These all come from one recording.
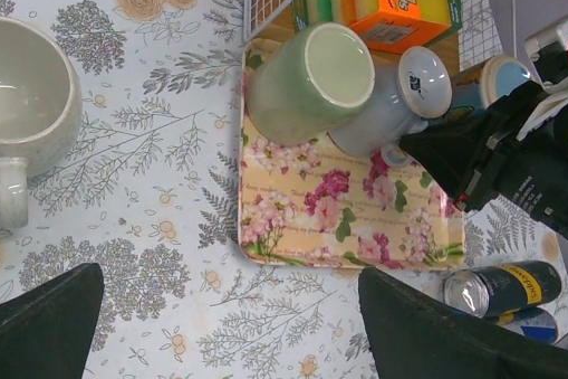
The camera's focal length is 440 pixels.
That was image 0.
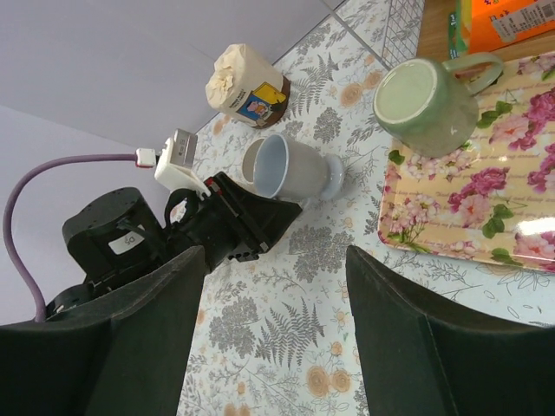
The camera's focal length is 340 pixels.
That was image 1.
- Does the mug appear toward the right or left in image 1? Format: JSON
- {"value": "right"}
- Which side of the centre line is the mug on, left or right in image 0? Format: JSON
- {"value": "left"}
